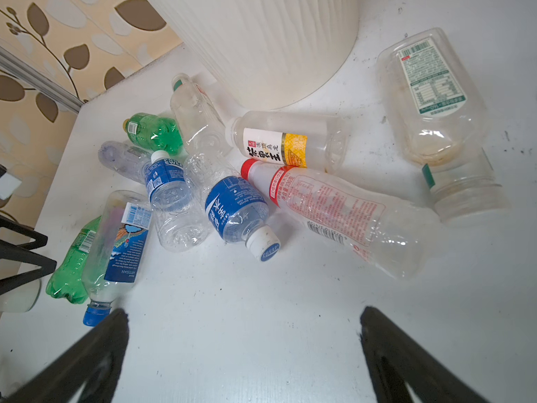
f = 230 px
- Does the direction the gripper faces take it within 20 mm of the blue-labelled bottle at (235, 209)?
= No.
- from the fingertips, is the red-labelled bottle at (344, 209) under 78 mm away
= No.
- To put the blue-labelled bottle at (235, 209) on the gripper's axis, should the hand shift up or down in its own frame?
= down
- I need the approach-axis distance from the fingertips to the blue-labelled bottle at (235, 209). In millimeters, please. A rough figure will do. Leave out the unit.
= 145
